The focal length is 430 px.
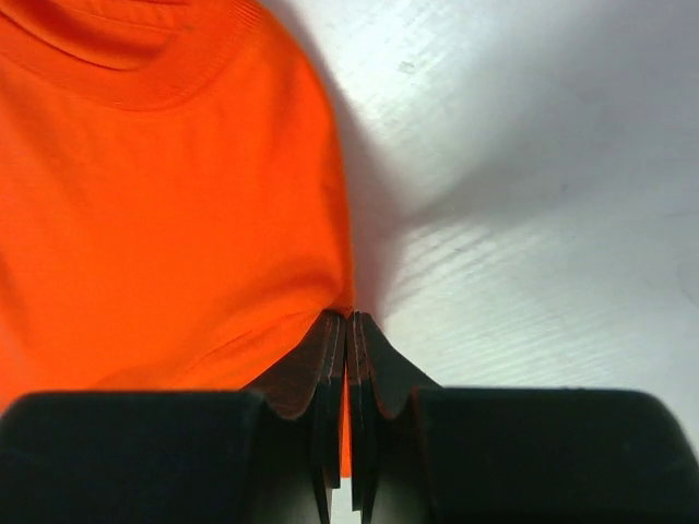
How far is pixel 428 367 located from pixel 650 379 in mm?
87

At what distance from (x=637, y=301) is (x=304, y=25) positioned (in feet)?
0.483

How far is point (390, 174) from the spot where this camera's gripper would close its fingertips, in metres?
0.054

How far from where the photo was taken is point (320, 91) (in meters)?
0.137

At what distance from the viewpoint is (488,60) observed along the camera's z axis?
0.126m

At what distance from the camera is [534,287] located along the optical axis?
160 millimetres

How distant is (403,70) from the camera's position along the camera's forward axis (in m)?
0.135

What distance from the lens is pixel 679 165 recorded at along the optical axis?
0.123 m

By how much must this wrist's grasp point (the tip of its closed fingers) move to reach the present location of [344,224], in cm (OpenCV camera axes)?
(0.2, -3.2, 1.0)

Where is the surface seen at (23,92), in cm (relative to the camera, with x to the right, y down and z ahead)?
(-12.3, -6.4, 16.2)

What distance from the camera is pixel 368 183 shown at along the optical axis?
161 millimetres

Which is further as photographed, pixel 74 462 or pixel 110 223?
pixel 110 223

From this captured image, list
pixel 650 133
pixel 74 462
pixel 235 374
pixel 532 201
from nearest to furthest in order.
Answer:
pixel 74 462 < pixel 650 133 < pixel 532 201 < pixel 235 374

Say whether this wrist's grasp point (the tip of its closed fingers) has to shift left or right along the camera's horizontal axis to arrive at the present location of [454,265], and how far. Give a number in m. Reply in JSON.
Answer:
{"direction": "right", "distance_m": 0.045}

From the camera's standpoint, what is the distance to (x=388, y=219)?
16.6cm

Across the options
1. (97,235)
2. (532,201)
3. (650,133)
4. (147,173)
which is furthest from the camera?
(97,235)

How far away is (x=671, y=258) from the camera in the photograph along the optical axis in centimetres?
13.7

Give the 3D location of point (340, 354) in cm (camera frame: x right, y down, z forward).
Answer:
(-0.2, 2.4, 11.2)

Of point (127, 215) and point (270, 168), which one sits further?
point (127, 215)

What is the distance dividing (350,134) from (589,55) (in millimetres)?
76

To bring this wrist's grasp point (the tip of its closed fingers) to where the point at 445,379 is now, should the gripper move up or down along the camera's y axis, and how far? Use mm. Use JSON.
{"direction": "down", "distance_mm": 37}

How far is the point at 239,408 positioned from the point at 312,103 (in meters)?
0.121

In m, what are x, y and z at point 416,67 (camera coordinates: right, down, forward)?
(0.022, -0.060, 0.134)

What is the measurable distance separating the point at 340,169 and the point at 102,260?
4.81 inches

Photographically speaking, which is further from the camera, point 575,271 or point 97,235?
point 97,235

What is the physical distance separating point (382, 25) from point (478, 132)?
0.146 ft

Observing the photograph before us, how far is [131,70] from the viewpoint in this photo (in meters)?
0.148
